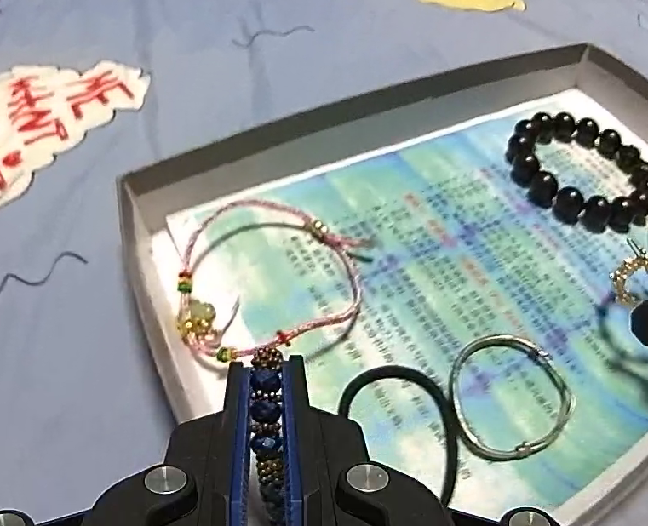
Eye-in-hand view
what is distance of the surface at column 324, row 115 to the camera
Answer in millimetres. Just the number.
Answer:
231
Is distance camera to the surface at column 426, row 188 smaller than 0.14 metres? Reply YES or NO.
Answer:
NO
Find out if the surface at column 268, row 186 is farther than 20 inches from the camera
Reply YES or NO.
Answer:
NO
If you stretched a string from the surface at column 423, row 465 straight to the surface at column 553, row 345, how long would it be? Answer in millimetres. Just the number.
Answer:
72
